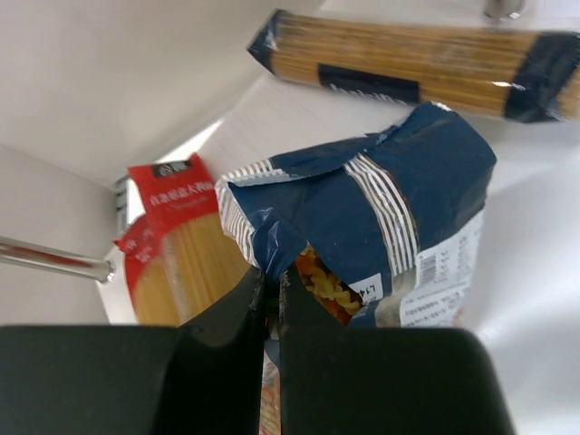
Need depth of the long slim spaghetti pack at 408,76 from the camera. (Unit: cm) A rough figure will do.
~28 centimetres

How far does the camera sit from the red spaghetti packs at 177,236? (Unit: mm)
~322 millimetres

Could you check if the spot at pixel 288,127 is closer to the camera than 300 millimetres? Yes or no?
no

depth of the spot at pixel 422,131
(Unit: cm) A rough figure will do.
~14 centimetres

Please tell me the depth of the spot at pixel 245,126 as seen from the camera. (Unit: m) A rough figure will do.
~0.39 metres

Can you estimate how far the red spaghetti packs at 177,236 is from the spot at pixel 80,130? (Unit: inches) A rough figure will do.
~12 inches

